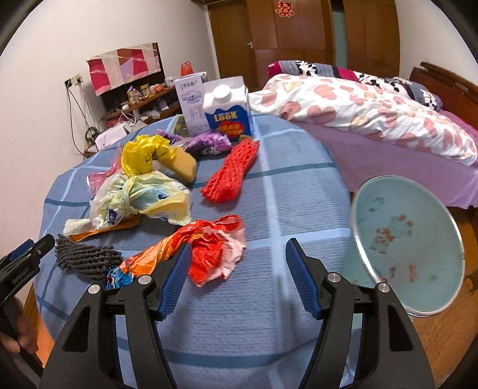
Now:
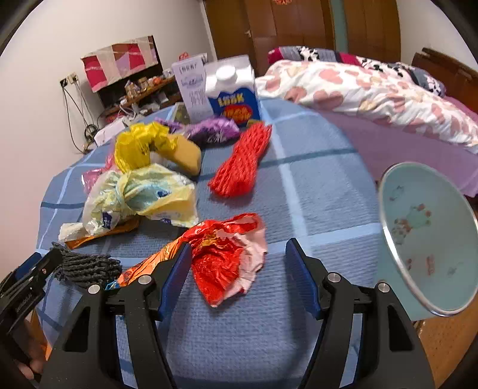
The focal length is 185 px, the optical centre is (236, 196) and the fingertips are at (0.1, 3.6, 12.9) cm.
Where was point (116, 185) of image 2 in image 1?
[122, 187]
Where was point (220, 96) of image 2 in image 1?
[215, 112]
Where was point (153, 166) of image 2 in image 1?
[154, 173]
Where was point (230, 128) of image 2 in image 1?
[223, 142]
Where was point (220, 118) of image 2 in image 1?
[215, 132]
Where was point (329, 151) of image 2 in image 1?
[309, 166]
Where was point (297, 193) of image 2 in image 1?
[275, 200]
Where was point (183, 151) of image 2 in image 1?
[181, 161]
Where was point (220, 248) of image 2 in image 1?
[207, 241]
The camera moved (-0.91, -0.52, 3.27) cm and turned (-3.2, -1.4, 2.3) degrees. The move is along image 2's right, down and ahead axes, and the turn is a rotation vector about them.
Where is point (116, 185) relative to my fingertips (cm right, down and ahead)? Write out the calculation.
In image 1: (122, 187)
Lens distortion: too large to triangulate
Depth by eye: about 15.0 cm
Right of the camera: about -11.5 cm
Down from the camera: about -1.0 cm
Offset = (right, down, depth) - fingertips = (-11.5, -1.0, 15.0) - (0.1, 3.6, 12.9) = (-11.6, -4.6, 2.1) cm
Would the fingertips close on that exact spot? no
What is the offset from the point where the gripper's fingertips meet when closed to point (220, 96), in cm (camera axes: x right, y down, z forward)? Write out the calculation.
In image 1: (215, 112)
Lens distortion: too large to triangulate
Depth by eye: about 24.5 cm
Right of the camera: about -2.4 cm
Down from the camera: about -14.7 cm
Offset = (right, down, depth) - fingertips = (-2.4, -14.7, 24.5) - (0.1, 3.6, 12.9) = (-2.5, -18.3, 11.6) cm
Would the fingertips close on that exact spot? no
